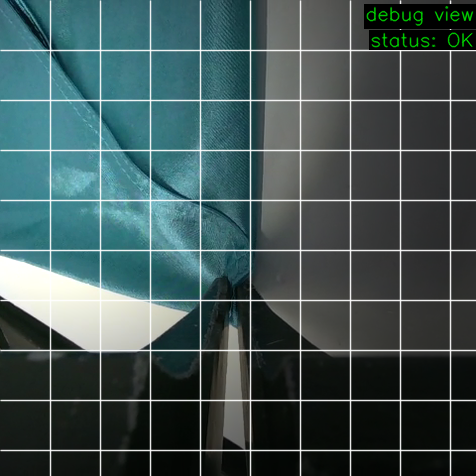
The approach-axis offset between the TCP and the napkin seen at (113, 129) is 1.9 inches.
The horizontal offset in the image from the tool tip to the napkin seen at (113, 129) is 1.9 inches left.
